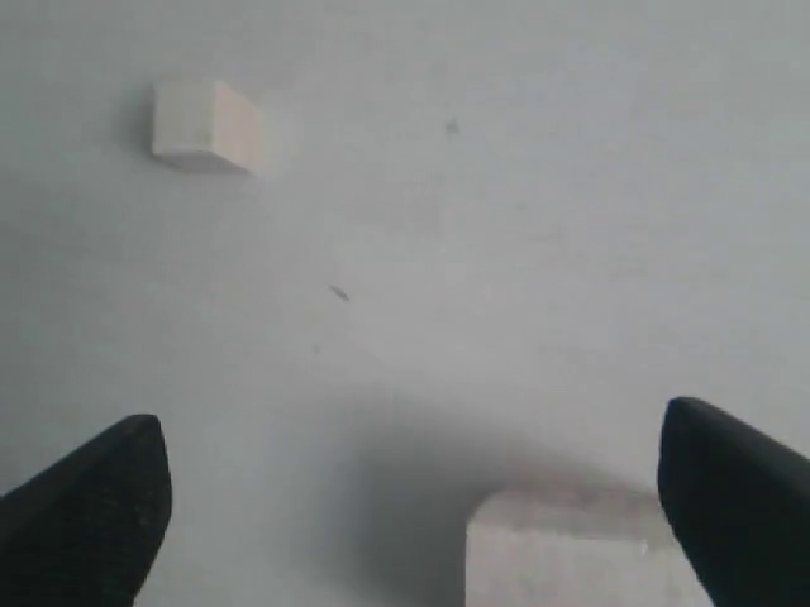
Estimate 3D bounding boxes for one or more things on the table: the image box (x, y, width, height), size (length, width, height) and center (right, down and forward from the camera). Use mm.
- wooden block: [153, 80, 109, 93]; [45, 45, 40]; [-114, -101, 365] mm

